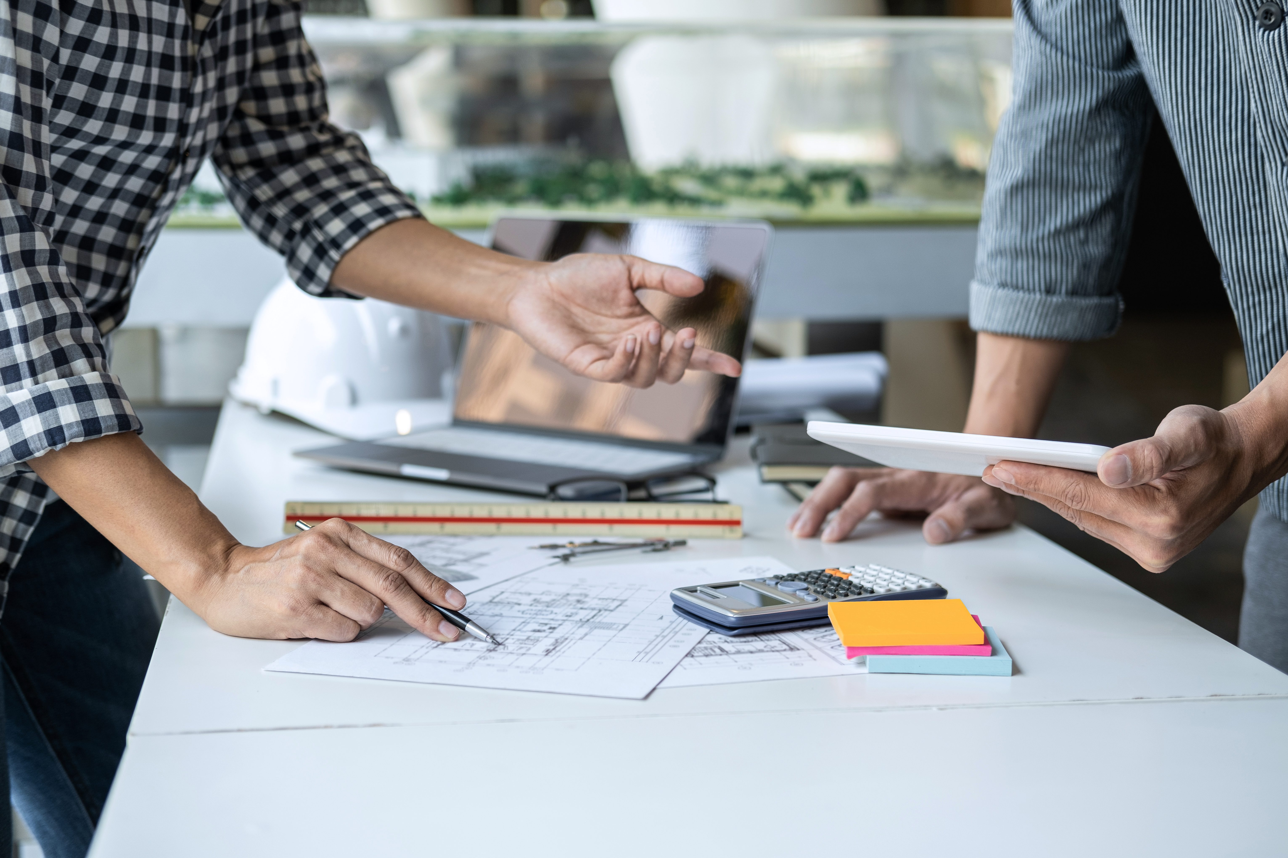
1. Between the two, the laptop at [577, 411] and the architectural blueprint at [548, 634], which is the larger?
laptop
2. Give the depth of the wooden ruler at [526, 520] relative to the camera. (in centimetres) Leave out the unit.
109.7
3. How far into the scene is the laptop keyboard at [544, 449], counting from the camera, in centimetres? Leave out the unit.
134.4
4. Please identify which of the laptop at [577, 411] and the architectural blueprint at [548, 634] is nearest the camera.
architectural blueprint
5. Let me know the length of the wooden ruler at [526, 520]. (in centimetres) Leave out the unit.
29.7
